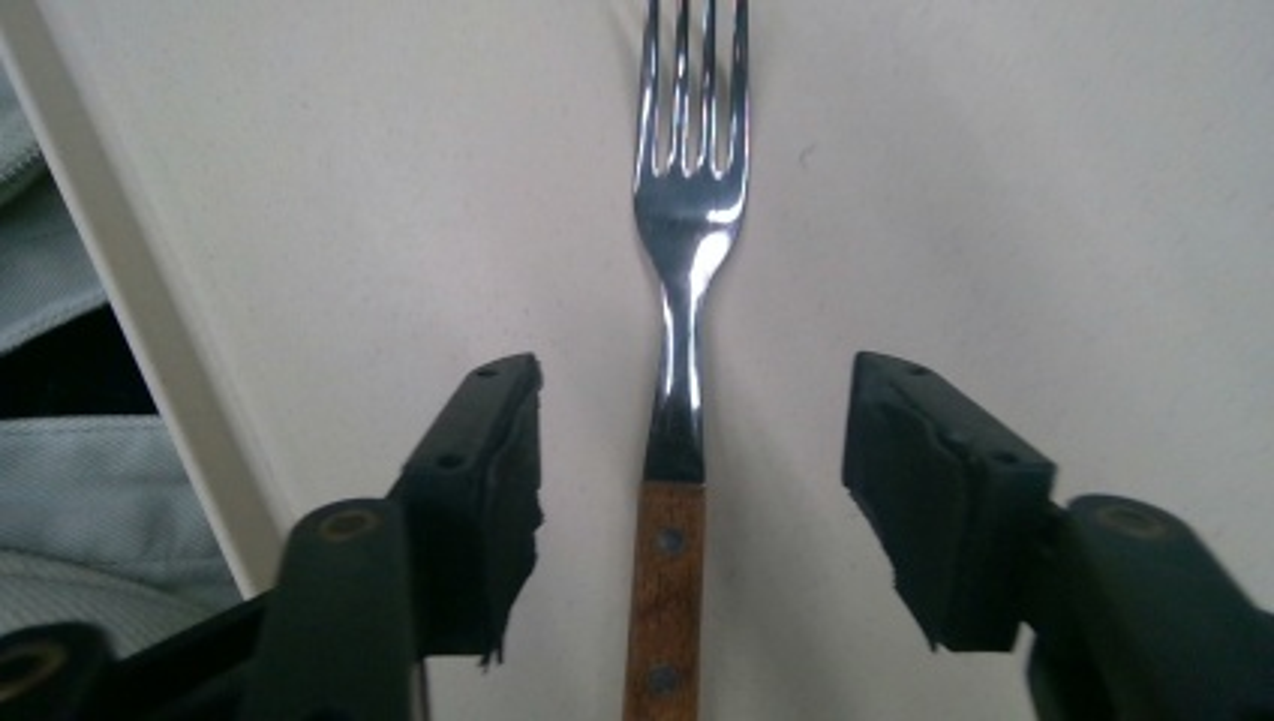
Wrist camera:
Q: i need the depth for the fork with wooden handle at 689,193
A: 14.0 centimetres
